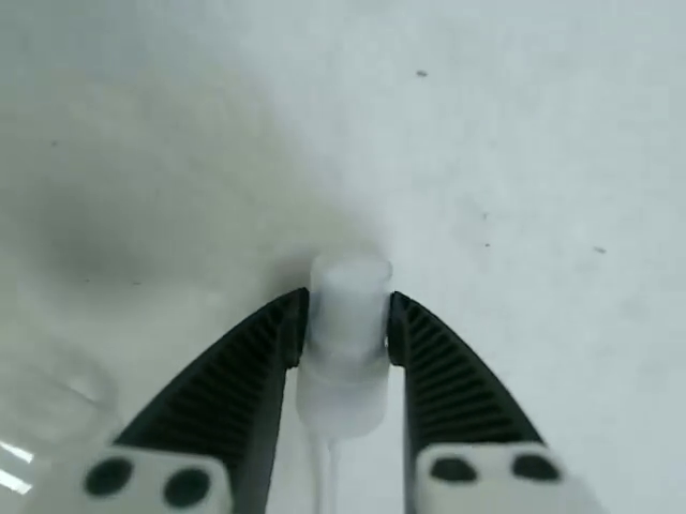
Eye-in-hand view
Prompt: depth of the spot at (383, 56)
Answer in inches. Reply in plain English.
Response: The camera sees the spot at (383, 56) at a depth of 4.5 in.

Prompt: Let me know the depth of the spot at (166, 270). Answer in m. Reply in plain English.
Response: From the lens, the spot at (166, 270) is about 0.131 m away.

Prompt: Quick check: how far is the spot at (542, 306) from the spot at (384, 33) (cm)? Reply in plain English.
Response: In the real scene, the spot at (542, 306) and the spot at (384, 33) are separated by 8.7 cm, point to point.

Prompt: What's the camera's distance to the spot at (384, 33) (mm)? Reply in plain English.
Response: Along the camera's viewing axis, the spot at (384, 33) is 113 mm out.

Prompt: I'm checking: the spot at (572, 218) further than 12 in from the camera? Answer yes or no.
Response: no

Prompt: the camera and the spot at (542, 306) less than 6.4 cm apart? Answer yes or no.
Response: no

